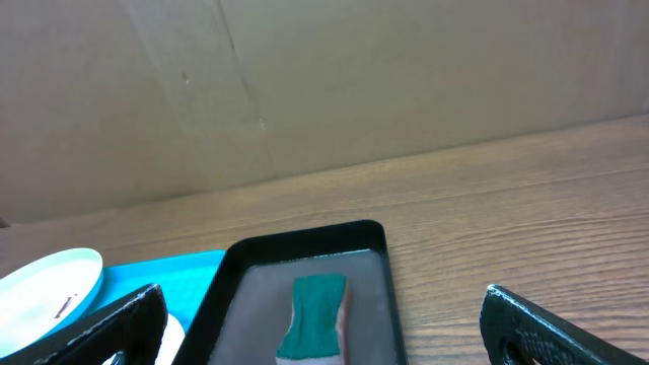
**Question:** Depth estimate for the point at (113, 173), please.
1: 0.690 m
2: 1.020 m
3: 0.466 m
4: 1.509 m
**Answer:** 1

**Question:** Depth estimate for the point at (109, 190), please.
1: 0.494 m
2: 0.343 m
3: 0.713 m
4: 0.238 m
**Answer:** 3

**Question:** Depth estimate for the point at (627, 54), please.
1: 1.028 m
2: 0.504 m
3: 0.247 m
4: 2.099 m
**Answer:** 2

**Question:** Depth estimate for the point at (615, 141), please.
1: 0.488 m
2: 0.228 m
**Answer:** 1

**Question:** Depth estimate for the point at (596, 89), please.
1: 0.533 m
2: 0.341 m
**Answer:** 1

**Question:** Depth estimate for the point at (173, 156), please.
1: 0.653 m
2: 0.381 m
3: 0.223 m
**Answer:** 1

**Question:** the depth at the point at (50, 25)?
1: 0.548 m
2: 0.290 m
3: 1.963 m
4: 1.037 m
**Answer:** 1

